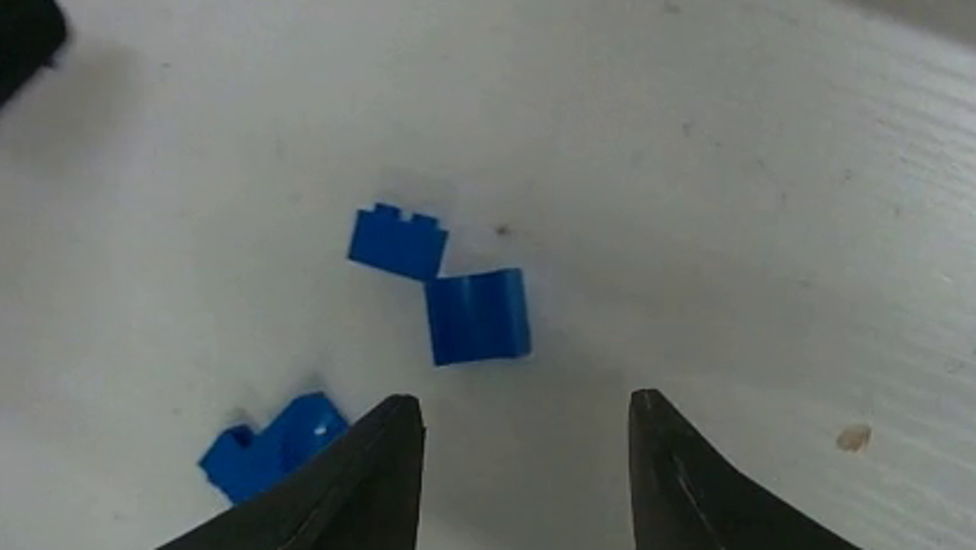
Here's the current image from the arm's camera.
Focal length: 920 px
Guess the length of the stray blue brick at pixel column 394, row 241. I need it in millimeters.
17 mm.

In the real world, how wide is the stray blue brick at pixel column 394, row 241, in millimeters?
11 mm.

How far off is the small blue brick at pixel column 243, row 462 from whoever took this picture, in millimeters?
179 mm.

What is the distance between the stray blue brick at pixel column 394, row 241 and the small blue brick at pixel column 243, row 462, measured point to point, in millimeters?
54 mm.

